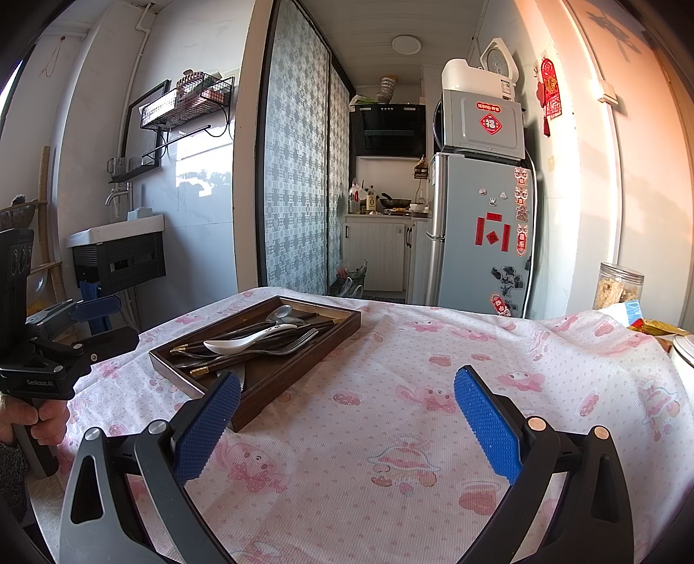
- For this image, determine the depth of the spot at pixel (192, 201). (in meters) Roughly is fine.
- 0.81 meters.
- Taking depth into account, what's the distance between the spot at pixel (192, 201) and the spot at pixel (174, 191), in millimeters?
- 122 millimeters.
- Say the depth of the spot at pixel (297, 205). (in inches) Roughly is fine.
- 54 inches.
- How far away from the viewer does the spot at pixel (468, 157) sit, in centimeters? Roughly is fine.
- 78 centimeters.
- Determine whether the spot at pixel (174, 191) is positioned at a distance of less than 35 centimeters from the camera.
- No.
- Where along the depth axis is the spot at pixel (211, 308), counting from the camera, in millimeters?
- 510 millimeters.
